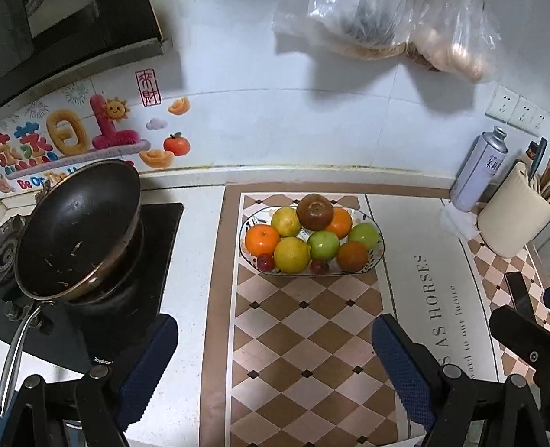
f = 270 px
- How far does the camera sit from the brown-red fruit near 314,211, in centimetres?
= 44.4
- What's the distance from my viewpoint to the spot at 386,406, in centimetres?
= 32.4
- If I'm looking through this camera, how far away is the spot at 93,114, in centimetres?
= 45.0
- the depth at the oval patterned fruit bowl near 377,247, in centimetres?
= 48.8
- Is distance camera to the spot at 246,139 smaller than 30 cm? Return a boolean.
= false
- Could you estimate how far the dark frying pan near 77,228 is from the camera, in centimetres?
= 46.3
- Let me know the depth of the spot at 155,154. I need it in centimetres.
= 56.1
